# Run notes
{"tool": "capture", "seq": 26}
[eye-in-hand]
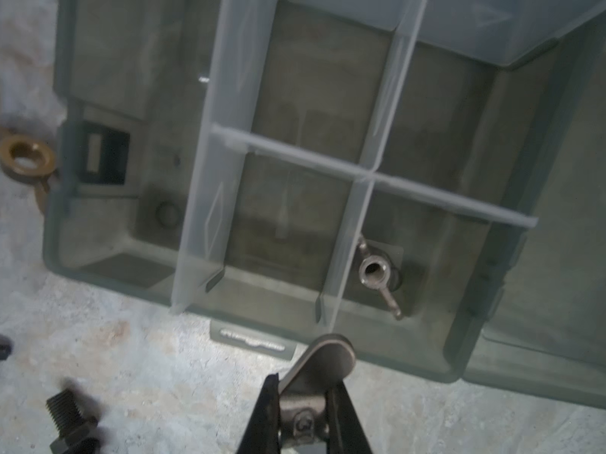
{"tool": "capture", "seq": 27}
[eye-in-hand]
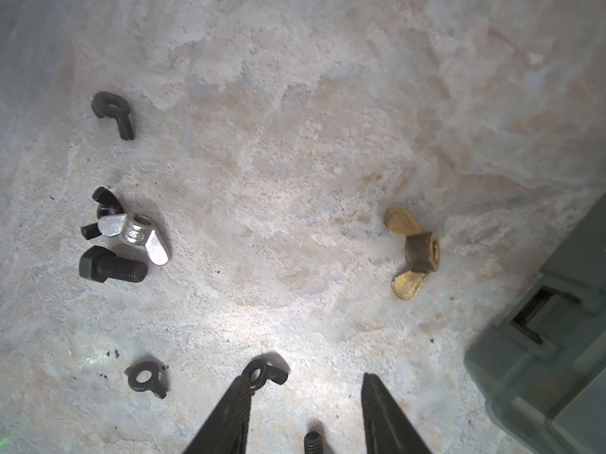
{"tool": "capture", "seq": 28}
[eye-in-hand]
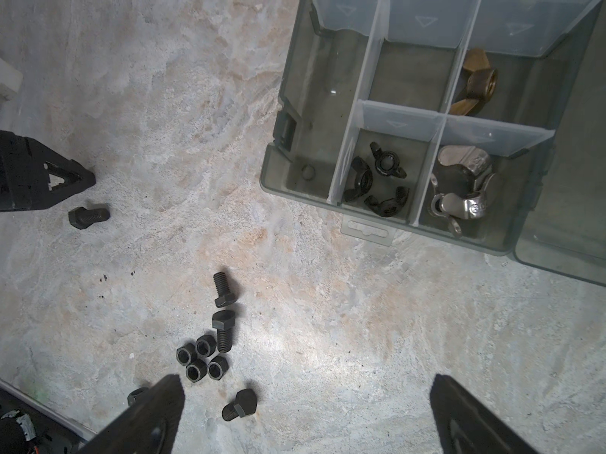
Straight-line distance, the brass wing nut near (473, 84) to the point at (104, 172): 16 in.
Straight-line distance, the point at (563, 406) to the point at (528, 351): 2 in.
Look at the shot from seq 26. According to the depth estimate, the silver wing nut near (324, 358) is 3 in from the camera.
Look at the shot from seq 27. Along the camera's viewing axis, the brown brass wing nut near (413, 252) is 6 in out.
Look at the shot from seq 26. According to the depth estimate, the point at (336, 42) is 6 in from the camera.
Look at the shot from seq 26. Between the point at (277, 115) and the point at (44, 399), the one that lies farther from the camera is the point at (44, 399).
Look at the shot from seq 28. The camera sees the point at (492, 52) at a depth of 8 in.
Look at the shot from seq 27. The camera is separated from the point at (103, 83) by 8 in.
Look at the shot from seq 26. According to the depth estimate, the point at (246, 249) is 6 in from the camera.
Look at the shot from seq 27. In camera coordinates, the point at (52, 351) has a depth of 9 in.
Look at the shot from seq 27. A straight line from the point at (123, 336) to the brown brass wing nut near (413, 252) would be 10 in long.
